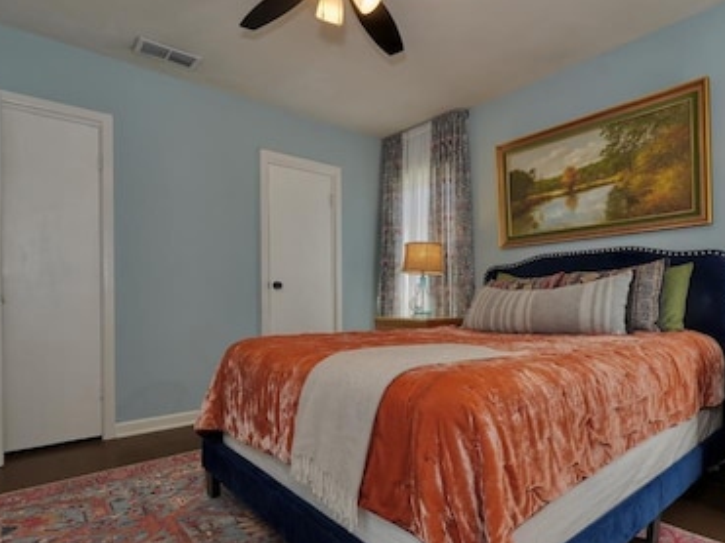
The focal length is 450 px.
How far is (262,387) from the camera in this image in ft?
5.70

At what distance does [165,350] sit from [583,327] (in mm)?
3075

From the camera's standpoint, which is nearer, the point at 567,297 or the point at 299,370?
the point at 299,370

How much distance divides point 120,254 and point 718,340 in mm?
4015

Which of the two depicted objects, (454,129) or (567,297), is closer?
(567,297)

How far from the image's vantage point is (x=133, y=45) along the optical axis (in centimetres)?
340

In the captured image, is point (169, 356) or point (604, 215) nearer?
point (604, 215)

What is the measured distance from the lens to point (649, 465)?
153 cm

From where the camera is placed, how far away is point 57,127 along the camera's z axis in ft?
11.2

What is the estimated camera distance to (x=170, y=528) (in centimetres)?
193

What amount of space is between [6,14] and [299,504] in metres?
3.47

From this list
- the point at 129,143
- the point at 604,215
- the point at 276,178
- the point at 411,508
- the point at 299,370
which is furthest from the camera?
the point at 276,178

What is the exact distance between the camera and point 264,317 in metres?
4.13

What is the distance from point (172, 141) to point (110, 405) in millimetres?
2059

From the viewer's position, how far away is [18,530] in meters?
1.99

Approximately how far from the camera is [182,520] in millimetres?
1997

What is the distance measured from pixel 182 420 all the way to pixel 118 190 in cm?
183

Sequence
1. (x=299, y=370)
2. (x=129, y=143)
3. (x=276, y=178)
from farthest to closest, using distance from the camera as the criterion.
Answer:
(x=276, y=178) → (x=129, y=143) → (x=299, y=370)

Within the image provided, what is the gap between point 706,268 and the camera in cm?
243

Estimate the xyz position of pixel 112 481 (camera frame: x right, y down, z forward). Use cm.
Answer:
(-132, 115, 249)

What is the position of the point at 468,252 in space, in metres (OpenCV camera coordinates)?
(0.98, -0.15, 3.96)

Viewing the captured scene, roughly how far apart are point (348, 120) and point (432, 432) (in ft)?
13.1

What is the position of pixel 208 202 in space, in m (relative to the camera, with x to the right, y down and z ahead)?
(-1.24, -0.55, 3.93)
